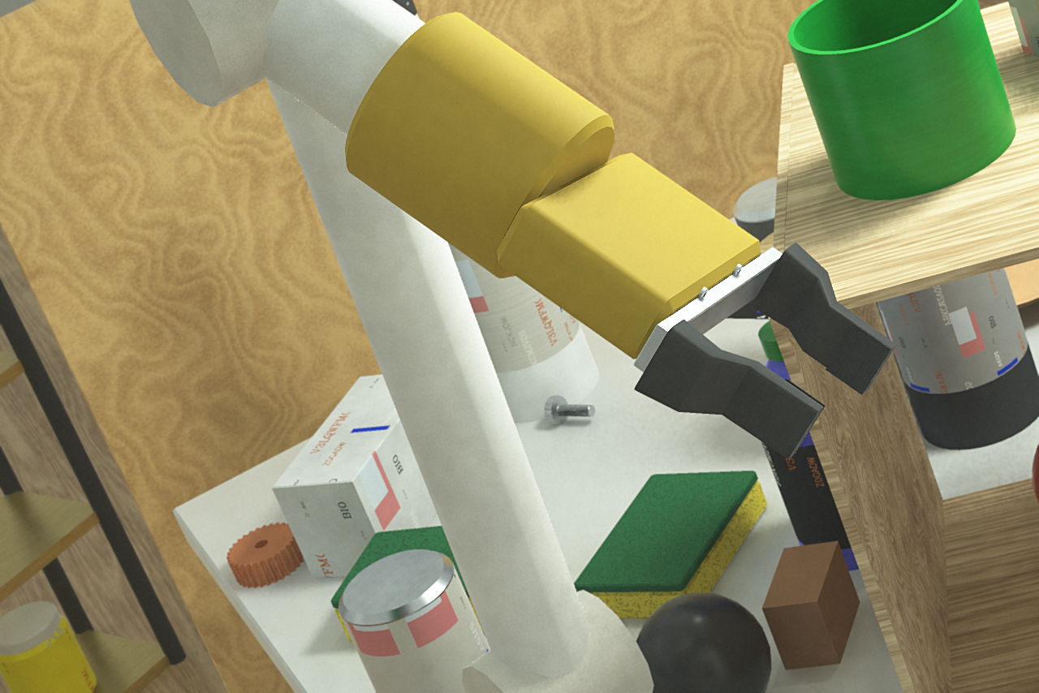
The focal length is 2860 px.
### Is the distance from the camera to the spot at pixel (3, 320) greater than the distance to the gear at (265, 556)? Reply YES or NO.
YES

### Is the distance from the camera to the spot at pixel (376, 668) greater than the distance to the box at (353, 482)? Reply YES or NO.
NO

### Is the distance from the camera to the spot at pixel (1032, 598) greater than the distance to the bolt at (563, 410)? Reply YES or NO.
NO

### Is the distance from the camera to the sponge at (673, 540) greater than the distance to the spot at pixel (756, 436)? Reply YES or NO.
YES

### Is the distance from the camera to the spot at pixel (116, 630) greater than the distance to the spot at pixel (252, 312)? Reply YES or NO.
YES

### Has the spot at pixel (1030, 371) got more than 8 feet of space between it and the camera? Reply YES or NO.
NO

